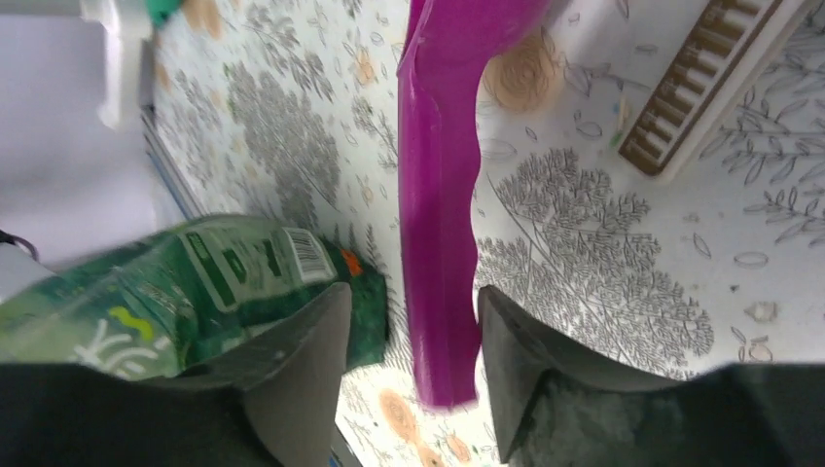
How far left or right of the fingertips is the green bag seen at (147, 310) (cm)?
11 cm to the left.
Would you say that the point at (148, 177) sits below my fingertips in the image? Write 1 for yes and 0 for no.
0.
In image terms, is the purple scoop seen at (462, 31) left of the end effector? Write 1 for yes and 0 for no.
0
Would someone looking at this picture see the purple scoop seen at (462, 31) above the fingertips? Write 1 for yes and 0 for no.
1.
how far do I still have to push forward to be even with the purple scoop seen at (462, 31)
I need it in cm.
4 cm.
